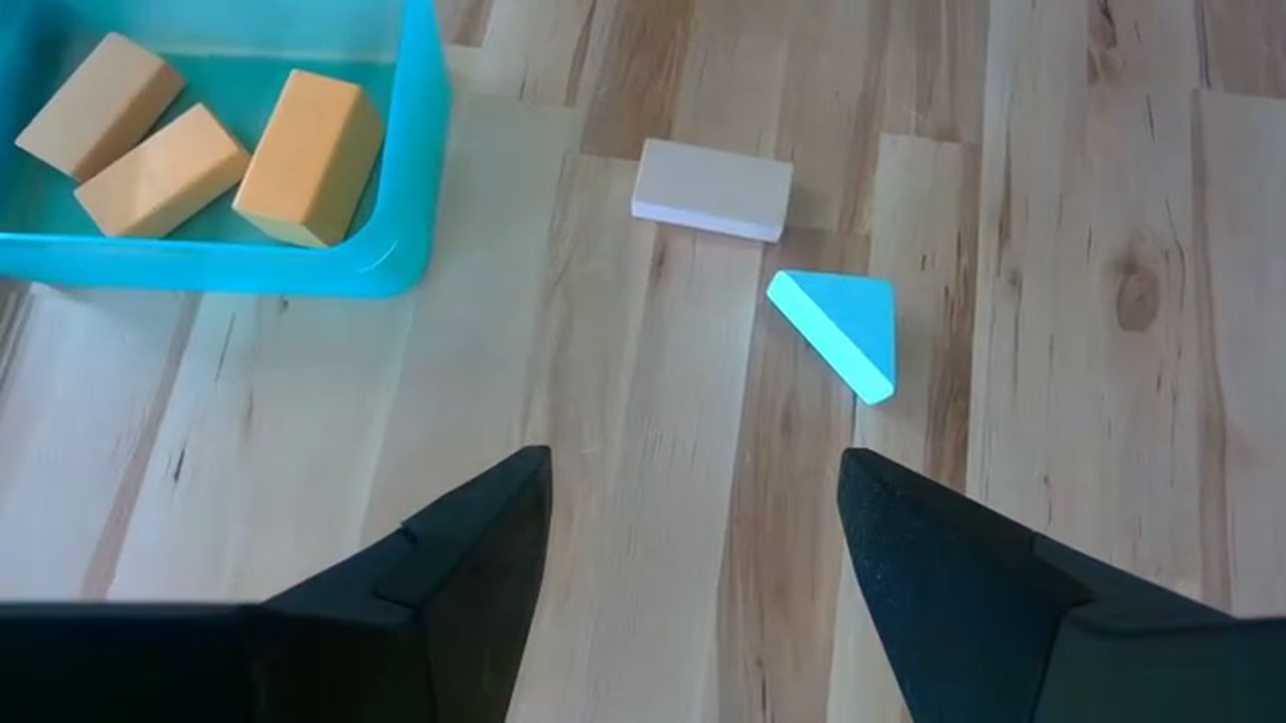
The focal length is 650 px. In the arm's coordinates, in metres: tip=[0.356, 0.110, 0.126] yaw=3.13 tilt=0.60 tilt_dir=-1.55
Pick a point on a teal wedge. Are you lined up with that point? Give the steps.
Teal wedge: at (842, 332)
Going straight down, the gripper lands at: (685, 511)
Offset right in the image ≈ 0.055 m
Offset up in the image ≈ 0.061 m
Image right, in the arm's axes = (cos(yaw), sin(yaw)) = (cos(3.13), sin(3.13)) = (-1.000, 0.012)
Image up, in the arm's axes = (-sin(yaw), cos(yaw)) = (-0.012, -1.000)
Move = offset right * image right + offset up * image up = 0.055 * (-1.000, 0.012) + 0.061 * (-0.012, -1.000) = (-0.056, -0.060) m
Goal = tip + move = (0.356, 0.110) + (-0.056, -0.060) = (0.300, 0.050) m
Distance to move = sqrt((-0.056)^2 + (-0.060)^2) = 0.082 m
Lined up (within 0.02 m)? 0.082 >= 0.02, so no
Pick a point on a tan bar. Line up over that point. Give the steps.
Tan bar: at (298, 161)
Going straight down, the gripper lands at: (685, 511)
Offset right in the image ≈ -0.143 m
Offset up in the image ≈ 0.125 m
Image right, in the arm's axes = (cos(yaw), sin(yaw)) = (cos(3.13), sin(3.13)) = (-1.000, 0.012)
Image up, in the arm's axes = (-sin(yaw), cos(yaw)) = (-0.012, -1.000)
Move = offset right * image right + offset up * image up = -0.143 * (-1.000, 0.012) + 0.125 * (-0.012, -1.000) = (0.141, -0.127) m
Goal = tip + move = (0.356, 0.110) + (0.141, -0.127) = (0.497, -0.017) m
Distance to move = sqrt(0.141^2 + (-0.127)^2) = 0.190 m
Lined up before moving (within 0.02 m)? 0.190 >= 0.02, so no
